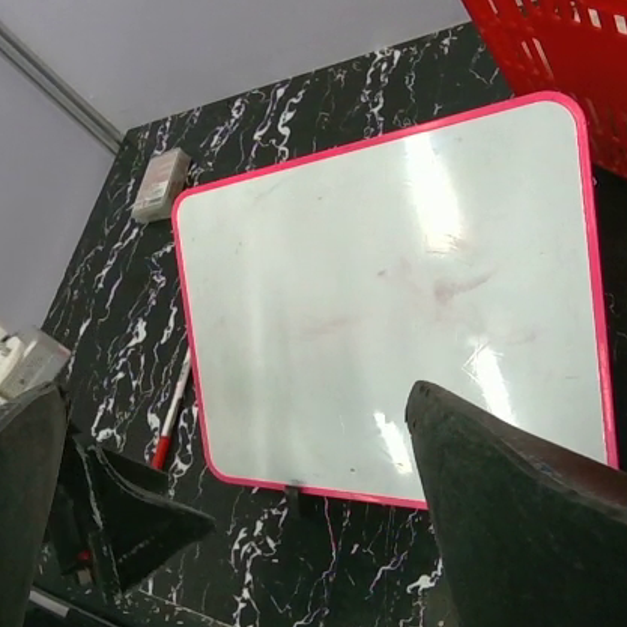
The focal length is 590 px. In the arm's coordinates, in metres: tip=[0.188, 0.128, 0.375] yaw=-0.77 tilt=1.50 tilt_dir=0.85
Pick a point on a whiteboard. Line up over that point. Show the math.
Whiteboard: at (352, 272)
Going straight down, the gripper lands at: (558, 605)
Error right in the picture ≈ -0.057 m
Error up in the picture ≈ 0.222 m
Picture right, in the arm's axes = (cos(yaw), sin(yaw)) = (cos(-0.77), sin(-0.77)) = (0.718, -0.696)
Picture up, in the arm's axes = (-sin(yaw), cos(yaw)) = (0.696, 0.718)
Move = error right × picture right + error up × picture up = -0.057 × (0.718, -0.696) + 0.222 × (0.696, 0.718) = (0.114, 0.199) m
Goal = tip + move = (0.188, 0.128) + (0.114, 0.199) = (0.302, 0.327) m
Distance to move = √(0.114² + 0.199²) = 0.229 m
Lined up to begin with (within 0.02 m)? 0.229 ≥ 0.02, so no
